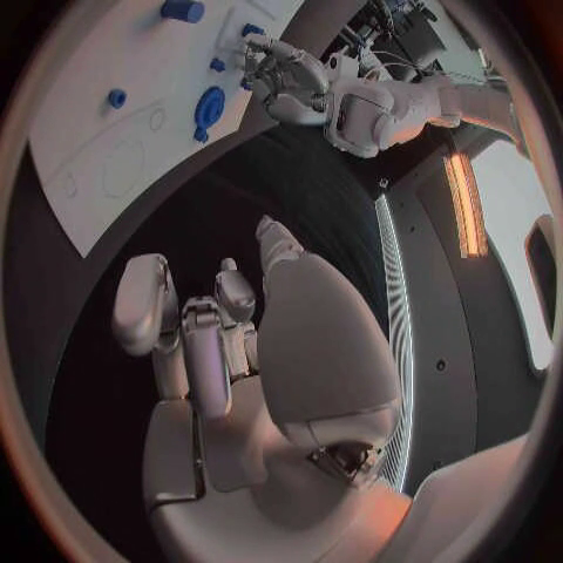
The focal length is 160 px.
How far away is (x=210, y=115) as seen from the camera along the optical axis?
18.3 centimetres

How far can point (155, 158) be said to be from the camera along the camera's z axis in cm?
16.0

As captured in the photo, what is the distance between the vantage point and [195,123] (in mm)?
189

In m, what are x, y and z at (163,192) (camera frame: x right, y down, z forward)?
(-0.213, -0.133, 0.235)

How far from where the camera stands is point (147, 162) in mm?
149

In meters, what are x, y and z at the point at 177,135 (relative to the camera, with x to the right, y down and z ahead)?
(-0.149, -0.175, 0.171)

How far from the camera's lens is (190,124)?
7.10 inches

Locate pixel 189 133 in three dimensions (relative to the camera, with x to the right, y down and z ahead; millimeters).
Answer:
(-142, -193, 191)

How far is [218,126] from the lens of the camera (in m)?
0.251

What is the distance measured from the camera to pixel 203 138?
0.211 metres

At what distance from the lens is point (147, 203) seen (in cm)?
20.4

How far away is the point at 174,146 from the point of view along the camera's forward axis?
17.9 cm
